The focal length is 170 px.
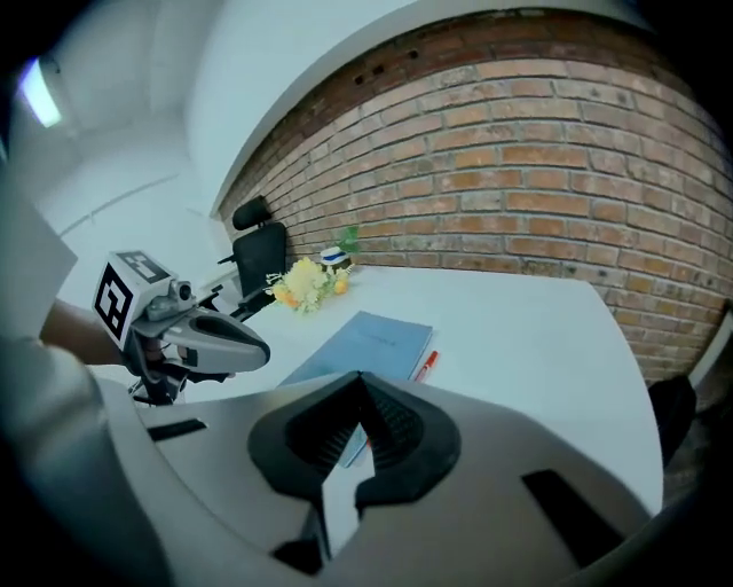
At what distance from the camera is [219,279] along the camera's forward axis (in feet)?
4.400

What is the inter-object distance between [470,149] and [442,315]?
1.424 ft

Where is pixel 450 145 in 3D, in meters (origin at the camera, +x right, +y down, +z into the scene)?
(0.233, -0.384, 0.357)

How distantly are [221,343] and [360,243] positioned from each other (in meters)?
0.638

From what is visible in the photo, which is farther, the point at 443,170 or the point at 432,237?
the point at 432,237

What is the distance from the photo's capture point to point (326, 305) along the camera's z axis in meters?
0.418

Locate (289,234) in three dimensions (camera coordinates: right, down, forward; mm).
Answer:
(-462, -333, 1001)

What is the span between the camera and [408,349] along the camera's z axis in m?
0.235

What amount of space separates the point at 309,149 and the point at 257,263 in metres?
0.784

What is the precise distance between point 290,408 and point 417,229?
578 mm

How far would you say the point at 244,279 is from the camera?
3.646ft

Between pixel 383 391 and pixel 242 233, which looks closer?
pixel 383 391

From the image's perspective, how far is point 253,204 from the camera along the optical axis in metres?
0.964

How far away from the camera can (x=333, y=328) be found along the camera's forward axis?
330mm

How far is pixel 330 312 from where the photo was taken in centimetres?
38.6

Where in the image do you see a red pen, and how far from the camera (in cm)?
(426, 365), 20.7 cm

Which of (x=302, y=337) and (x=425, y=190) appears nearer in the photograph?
(x=302, y=337)

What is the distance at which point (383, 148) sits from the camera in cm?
46.2

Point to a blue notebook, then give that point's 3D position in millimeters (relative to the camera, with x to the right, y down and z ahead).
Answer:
[372, 343], at (14, 87, 263)
